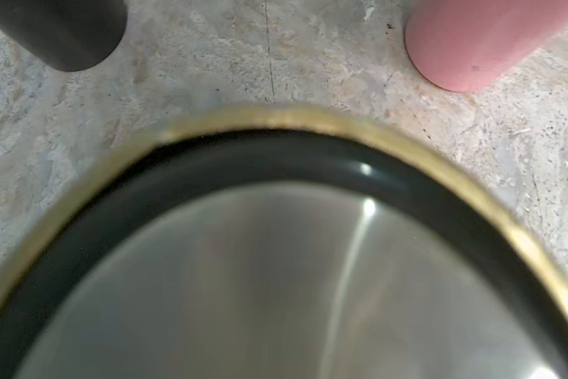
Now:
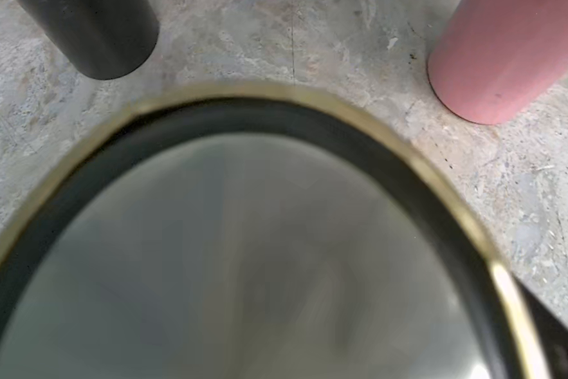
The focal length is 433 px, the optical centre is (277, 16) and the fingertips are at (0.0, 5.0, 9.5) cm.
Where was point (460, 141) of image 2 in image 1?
[438, 111]
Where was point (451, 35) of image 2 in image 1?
[429, 4]
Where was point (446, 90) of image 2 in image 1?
[423, 60]
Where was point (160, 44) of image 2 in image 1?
[129, 30]
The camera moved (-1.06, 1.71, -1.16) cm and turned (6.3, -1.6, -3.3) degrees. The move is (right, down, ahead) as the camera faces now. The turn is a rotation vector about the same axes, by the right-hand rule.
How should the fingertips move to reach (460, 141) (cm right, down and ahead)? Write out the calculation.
Match in image 1: (438, 111)
Lens distortion: small
Without the rotation = (438, 111) rotated by (-6.3, 1.6, 3.3) degrees = (450, 174)
Disparity in y = 174 − 141 = 33 px
Pixels from centre = 174 − 16 = 158 px
Depth = (focal length × move down − pixels from centre × move ahead) ÷ disparity = (433 × 1.71 − 158 × (-1.16)) ÷ 33 = (740.43 − (-183.28)) ÷ 33 = 923.71 ÷ 33 = 28.0 cm
Right of the camera ≈ 11.8 cm
Down from the camera ≈ 7.6 cm
From the fingertips = (right, down, depth) − fingertips = (11.8, 7.6, 28.0) − (0.0, 5.0, 9.5) = (11.8, 2.6, 18.5) cm
If I closed now, would that point be between the fingertips? no
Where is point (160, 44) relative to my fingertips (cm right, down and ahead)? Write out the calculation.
Match in image 1: (129, 30)
Lens distortion: small
Without the rotation = (129, 30) rotated by (-6.3, 1.6, 3.3) degrees = (139, 69)
Disparity in y = 69 − 44 = 25 px
Pixels from centre = 69 − 16 = 53 px
Depth = (focal length × move down − pixels from centre × move ahead) ÷ disparity = (433 × 1.71 − 53 × (-1.16)) ÷ 25 = (740.43 − (-61.48)) ÷ 25 = 801.91 ÷ 25 = 32.1 cm
Right of the camera ≈ -8.7 cm
Down from the camera ≈ 1.9 cm
From the fingertips = (right, down, depth) − fingertips = (-8.7, 1.9, 32.1) − (0.0, 5.0, 9.5) = (-8.7, -3.1, 22.6) cm
If I closed now, would that point be between the fingertips? no
